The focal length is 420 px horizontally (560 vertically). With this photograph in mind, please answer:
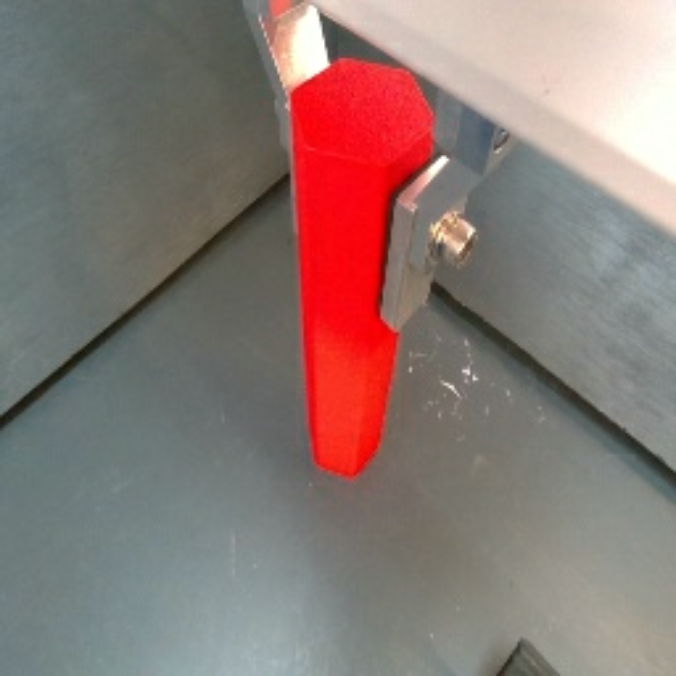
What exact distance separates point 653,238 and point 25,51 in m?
0.352

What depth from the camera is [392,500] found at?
21.8cm

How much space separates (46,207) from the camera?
0.774 ft

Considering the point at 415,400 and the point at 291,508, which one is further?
the point at 415,400

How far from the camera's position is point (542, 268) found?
0.244m

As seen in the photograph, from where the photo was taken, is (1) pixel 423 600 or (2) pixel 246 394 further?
(2) pixel 246 394

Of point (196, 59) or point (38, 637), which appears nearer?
point (38, 637)

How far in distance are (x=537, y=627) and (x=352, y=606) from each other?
8.7cm

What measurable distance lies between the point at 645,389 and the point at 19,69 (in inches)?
14.44

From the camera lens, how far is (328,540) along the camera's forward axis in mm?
208

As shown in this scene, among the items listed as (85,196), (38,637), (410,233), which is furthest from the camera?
(85,196)

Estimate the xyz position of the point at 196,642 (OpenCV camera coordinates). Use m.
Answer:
(-0.061, 0.103, 0.187)

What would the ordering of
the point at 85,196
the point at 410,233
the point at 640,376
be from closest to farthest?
the point at 410,233 < the point at 640,376 < the point at 85,196

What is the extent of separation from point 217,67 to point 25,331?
0.178 metres

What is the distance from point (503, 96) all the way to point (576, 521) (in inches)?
7.95

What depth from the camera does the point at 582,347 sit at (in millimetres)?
235

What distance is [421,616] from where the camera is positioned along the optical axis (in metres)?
0.193

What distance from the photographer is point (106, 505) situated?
214mm

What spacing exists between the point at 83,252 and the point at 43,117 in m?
0.059

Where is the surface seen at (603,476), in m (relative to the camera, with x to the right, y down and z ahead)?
(0.150, 0.056, 0.225)

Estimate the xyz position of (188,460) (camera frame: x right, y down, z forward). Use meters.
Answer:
(-0.077, 0.049, 0.226)

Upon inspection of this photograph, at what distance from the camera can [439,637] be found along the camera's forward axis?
189 millimetres

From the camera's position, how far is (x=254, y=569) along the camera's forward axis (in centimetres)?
20.1
